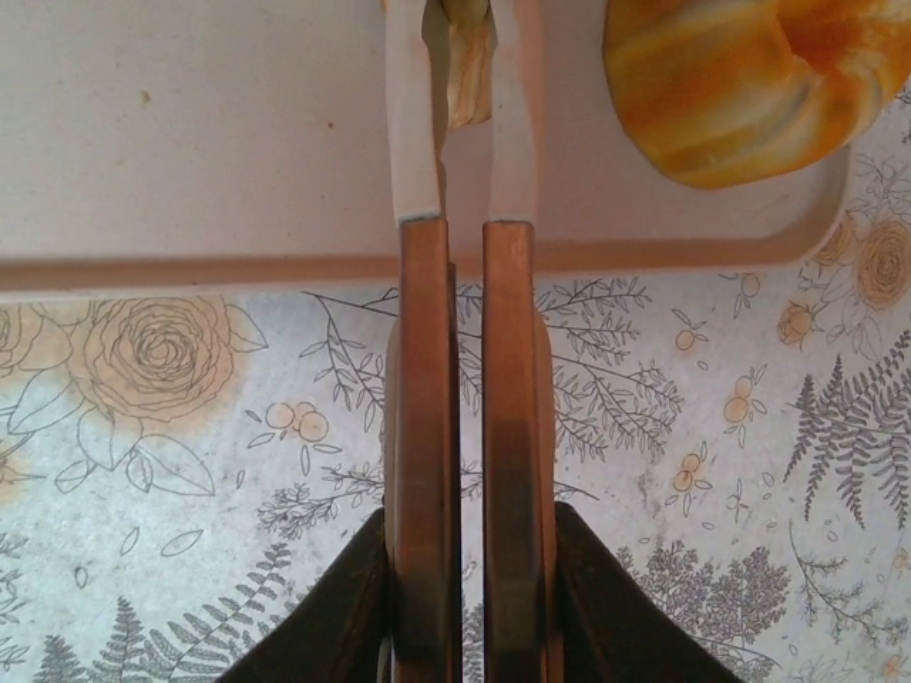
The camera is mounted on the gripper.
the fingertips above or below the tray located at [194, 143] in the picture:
below
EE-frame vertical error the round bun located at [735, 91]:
up by 66 millimeters
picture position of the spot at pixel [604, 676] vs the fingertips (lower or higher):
lower
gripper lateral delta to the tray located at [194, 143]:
left by 70 millimeters
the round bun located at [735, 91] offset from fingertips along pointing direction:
93 millimeters
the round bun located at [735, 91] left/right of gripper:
right
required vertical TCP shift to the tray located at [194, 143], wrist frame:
up by 55 millimeters
